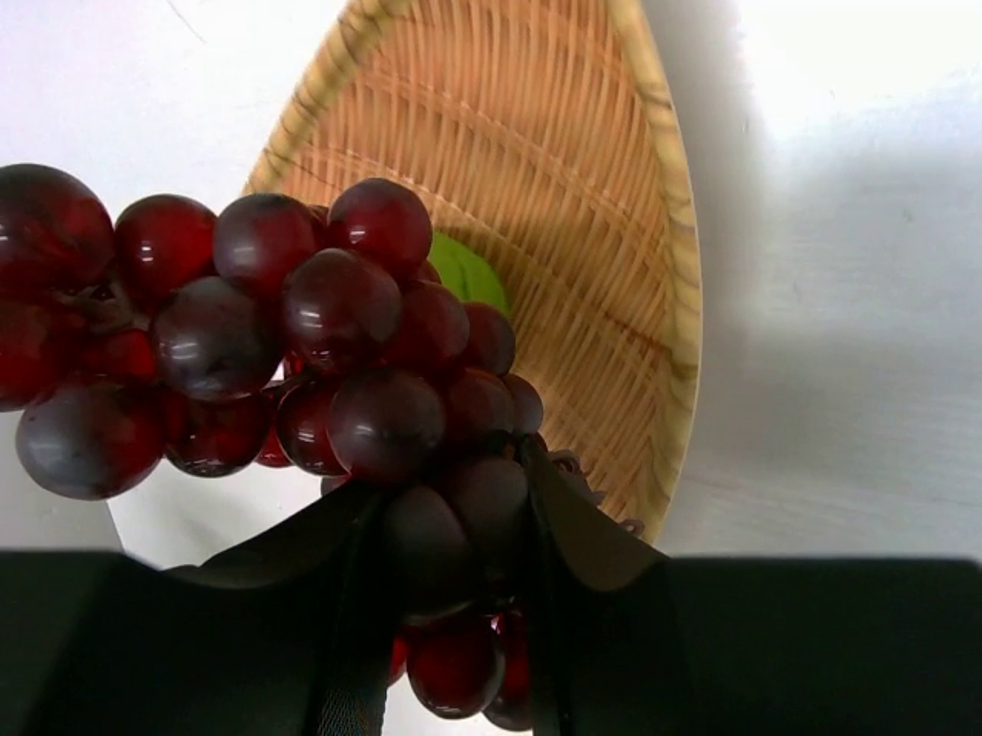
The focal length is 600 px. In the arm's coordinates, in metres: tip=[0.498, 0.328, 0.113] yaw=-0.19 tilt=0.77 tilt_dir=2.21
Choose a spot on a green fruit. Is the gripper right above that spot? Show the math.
Green fruit: at (465, 272)
Spot straight below the gripper: (607, 353)
Offset right in the image ≈ -0.046 m
Offset up in the image ≈ 0.026 m
Image right, in the arm's axes = (cos(yaw), sin(yaw)) = (cos(-0.19), sin(-0.19)) = (0.982, -0.189)
Image up, in the arm's axes = (-sin(yaw), cos(yaw)) = (0.189, 0.982)
Move = offset right · image right + offset up · image up = -0.046 · (0.982, -0.189) + 0.026 · (0.189, 0.982) = (-0.040, 0.034) m
Goal = tip + move = (0.498, 0.328) + (-0.040, 0.034) = (0.458, 0.362) m
Distance to move = √((-0.040)² + 0.034²) = 0.052 m
Lined up (within 0.02 m)? 0.052 ≥ 0.02, so no
